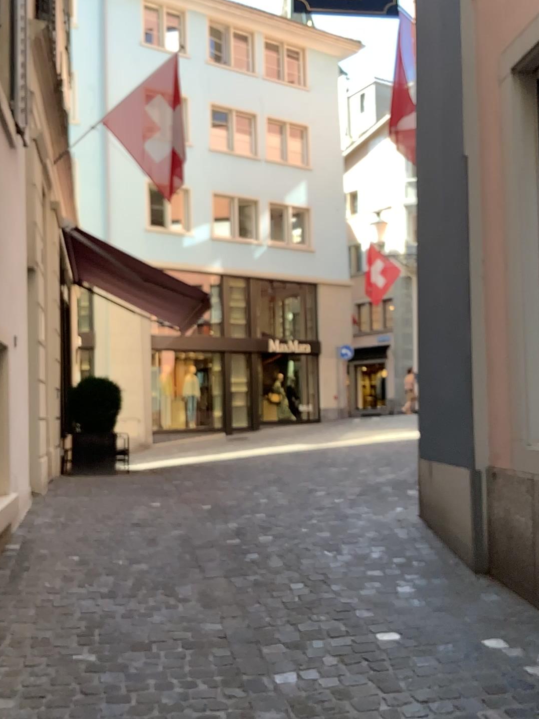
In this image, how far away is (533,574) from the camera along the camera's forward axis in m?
4.06

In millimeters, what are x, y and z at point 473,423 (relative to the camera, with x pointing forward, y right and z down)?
(4855, 1232, 387)

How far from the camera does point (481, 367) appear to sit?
4812mm

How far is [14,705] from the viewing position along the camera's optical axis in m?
3.02

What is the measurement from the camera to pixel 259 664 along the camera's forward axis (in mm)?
3421

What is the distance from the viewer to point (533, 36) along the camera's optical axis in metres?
4.03

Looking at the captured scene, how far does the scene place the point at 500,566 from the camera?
4.45 m

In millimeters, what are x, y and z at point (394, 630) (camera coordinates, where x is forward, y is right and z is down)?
(3757, 585, 1266)

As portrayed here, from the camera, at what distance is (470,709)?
9.65 ft

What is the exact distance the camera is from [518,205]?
4.44 metres

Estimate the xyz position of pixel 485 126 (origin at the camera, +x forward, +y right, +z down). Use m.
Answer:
(4.86, 1.30, -1.40)

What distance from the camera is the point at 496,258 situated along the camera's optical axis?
4667 millimetres
